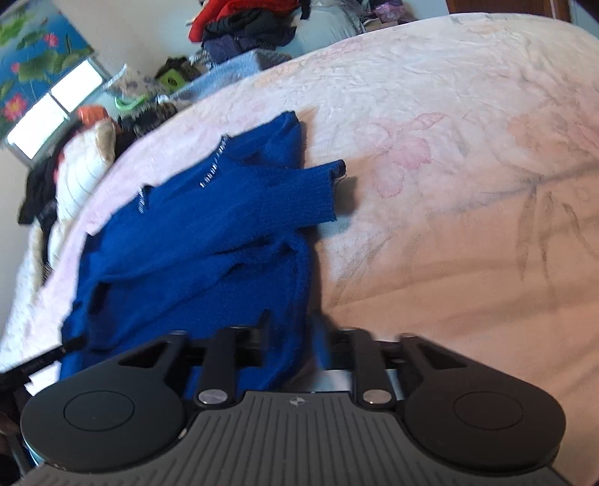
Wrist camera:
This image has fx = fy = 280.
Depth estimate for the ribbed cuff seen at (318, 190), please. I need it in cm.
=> About 18.4 cm
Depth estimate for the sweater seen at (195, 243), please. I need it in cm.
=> About 21.6 cm
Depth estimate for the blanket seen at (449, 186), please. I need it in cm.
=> About 16.3 cm
